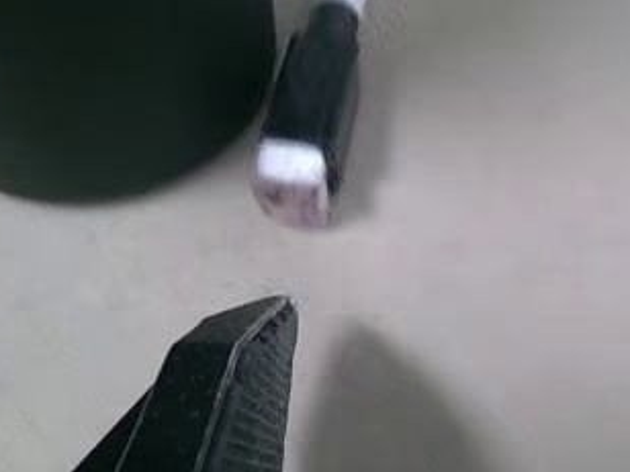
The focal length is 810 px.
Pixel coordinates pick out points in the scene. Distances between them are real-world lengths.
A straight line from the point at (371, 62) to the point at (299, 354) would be 57 millimetres long.
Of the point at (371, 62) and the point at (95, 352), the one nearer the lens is the point at (95, 352).
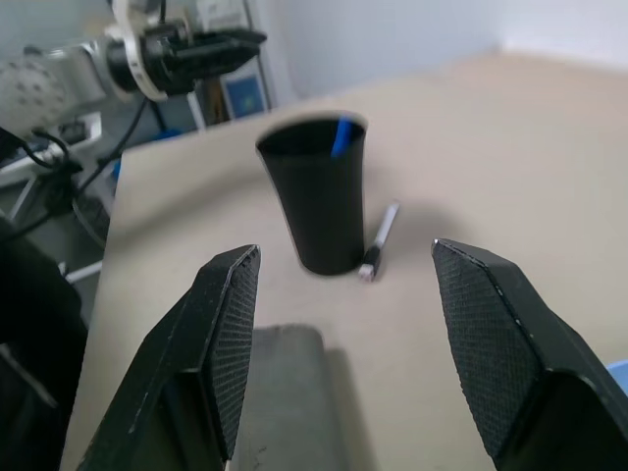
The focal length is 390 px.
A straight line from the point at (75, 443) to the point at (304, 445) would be 163 millimetres long.
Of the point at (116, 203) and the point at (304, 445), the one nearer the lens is the point at (304, 445).
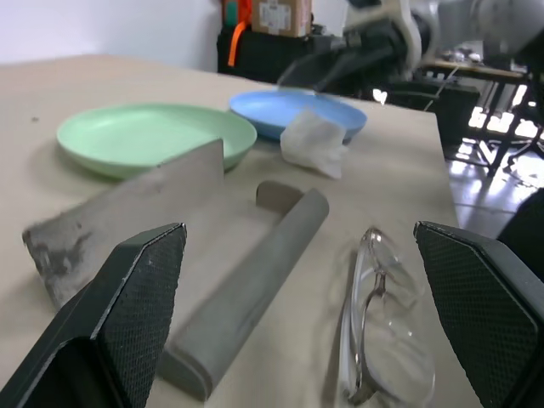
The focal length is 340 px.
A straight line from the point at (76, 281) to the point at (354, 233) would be 174 millimetres long.
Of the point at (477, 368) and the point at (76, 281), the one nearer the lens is the point at (477, 368).
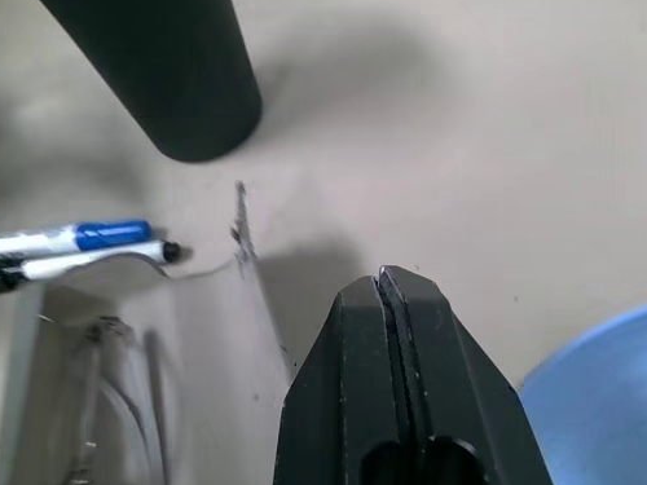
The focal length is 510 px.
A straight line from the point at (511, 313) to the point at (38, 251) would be 206 millimetres long.
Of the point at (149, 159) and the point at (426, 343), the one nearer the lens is the point at (426, 343).
